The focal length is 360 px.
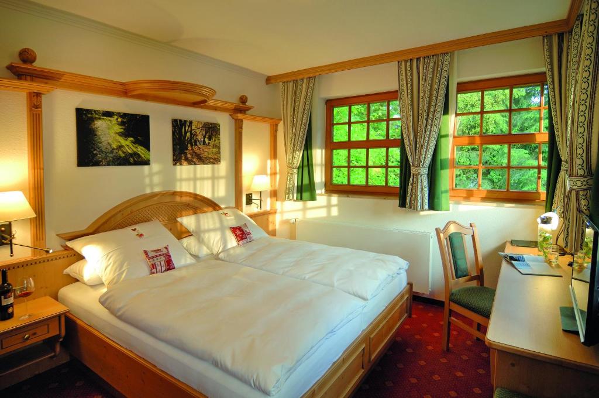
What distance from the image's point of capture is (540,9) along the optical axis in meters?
2.60

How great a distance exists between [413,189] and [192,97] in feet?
7.46

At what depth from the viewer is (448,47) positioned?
3.29 m

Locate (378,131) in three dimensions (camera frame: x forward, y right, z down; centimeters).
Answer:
(414, 91, -77)

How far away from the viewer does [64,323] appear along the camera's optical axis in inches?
91.8

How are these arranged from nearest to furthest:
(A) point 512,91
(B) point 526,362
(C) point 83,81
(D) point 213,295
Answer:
(B) point 526,362
(D) point 213,295
(C) point 83,81
(A) point 512,91

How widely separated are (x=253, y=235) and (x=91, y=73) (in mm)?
1959

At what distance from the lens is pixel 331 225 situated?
4219 mm

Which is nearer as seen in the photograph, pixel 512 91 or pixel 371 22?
pixel 371 22

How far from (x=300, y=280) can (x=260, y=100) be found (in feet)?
8.75

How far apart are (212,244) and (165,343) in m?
1.48

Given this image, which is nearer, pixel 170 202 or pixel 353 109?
pixel 170 202

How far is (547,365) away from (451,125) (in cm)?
262

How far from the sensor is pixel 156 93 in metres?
3.04

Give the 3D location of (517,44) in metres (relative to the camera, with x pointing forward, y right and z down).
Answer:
(3.17, 1.92, -1.36)

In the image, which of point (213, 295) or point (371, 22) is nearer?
point (213, 295)

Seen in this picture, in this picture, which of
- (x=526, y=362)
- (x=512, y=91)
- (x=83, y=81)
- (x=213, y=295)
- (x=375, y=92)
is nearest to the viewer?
(x=526, y=362)

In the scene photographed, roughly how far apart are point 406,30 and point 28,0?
2.79 m

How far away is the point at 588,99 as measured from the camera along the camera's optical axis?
2166 mm

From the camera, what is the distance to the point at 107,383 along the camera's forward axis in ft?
7.47

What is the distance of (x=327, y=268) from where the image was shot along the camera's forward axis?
2.69 m

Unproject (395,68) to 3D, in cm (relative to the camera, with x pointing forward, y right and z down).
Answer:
(380, 101, -138)

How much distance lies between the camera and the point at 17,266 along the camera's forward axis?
2420 millimetres
